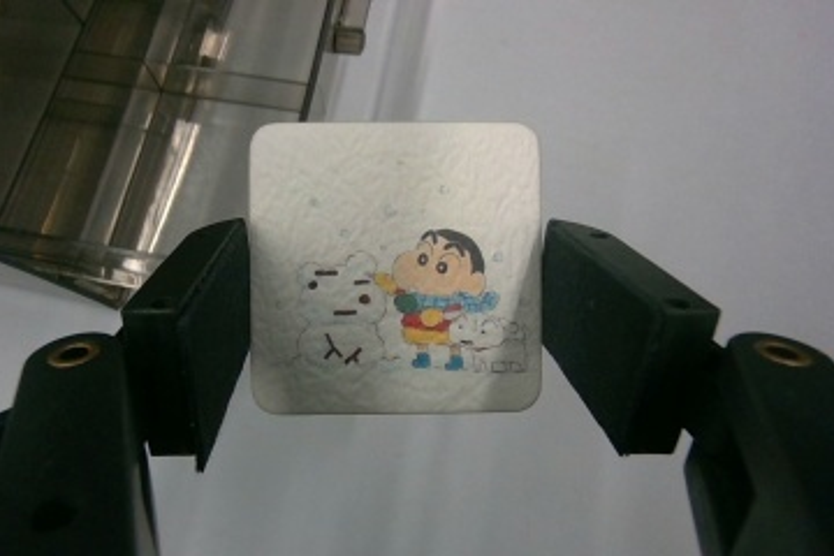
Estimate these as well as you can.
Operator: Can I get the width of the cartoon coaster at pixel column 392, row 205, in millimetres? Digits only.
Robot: 54
